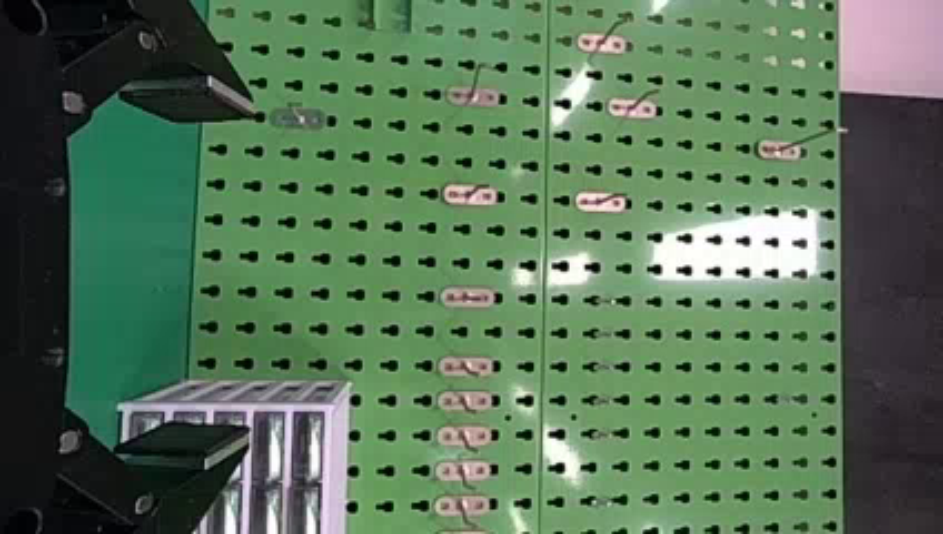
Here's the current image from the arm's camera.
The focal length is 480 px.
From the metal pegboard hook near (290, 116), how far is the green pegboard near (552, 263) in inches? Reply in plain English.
approx 16.7 inches
